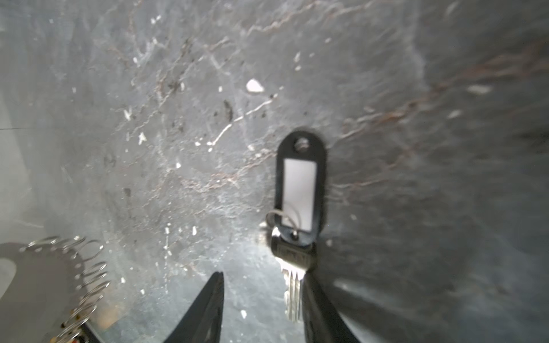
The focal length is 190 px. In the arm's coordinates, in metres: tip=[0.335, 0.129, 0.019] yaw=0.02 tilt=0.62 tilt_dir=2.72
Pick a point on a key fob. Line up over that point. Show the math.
Key fob: at (302, 150)
Where the gripper would land: (276, 268)
Error right in the picture ≈ 0.012 m
Error up in the picture ≈ 0.061 m
Picture right, in the arm's axes = (cos(yaw), sin(yaw)) = (cos(0.02), sin(0.02)) = (1.000, 0.020)
Picture up, in the arm's axes = (-sin(yaw), cos(yaw)) = (-0.020, 1.000)
Move = error right × picture right + error up × picture up = 0.012 × (1.000, 0.020) + 0.061 × (-0.020, 1.000) = (0.011, 0.061) m
New position = tip + move = (0.335, 0.129) + (0.011, 0.061) = (0.346, 0.190) m
Length of the move = √(0.011² + 0.061²) = 0.062 m
Lined up before the move (within 0.02 m)? 0.062 ≥ 0.02, so no
